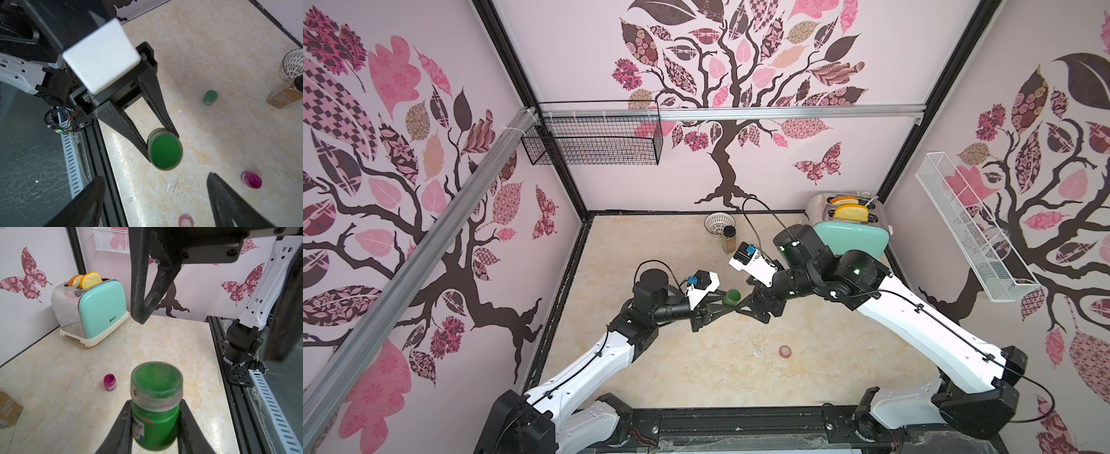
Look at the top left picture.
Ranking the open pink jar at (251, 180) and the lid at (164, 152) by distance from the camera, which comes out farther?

Looks like the open pink jar.

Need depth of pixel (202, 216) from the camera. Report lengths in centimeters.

About 32.1 centimeters.

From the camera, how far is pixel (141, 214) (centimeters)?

That's 34.4 centimeters.

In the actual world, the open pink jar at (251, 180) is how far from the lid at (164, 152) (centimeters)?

Around 32.0 centimeters, point to point.

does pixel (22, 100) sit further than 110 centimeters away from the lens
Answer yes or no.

no

